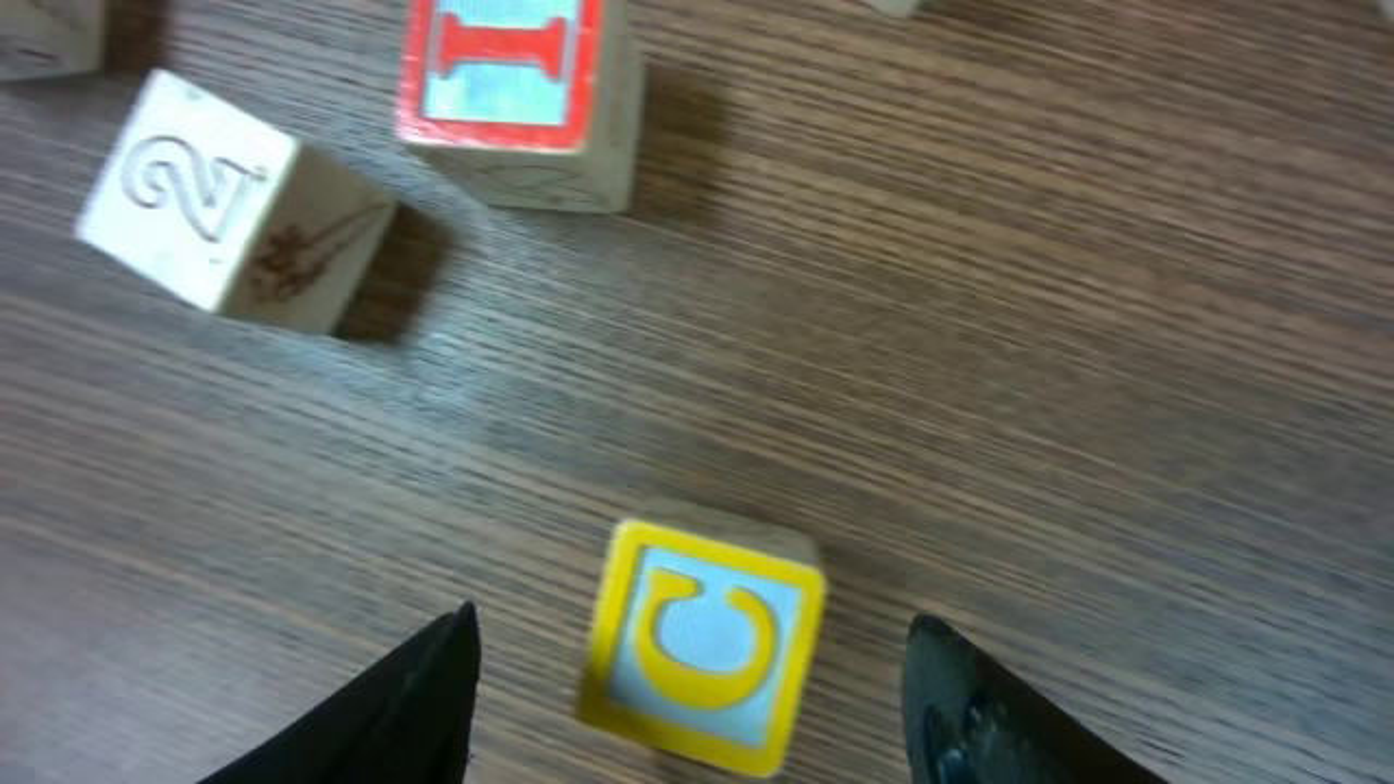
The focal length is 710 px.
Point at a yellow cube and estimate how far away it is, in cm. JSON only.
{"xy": [713, 586], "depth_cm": 9.5}
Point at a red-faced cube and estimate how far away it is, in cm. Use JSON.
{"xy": [519, 99], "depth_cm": 10.1}
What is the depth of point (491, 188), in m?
0.12
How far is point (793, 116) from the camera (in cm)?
12.7
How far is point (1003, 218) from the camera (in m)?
0.12
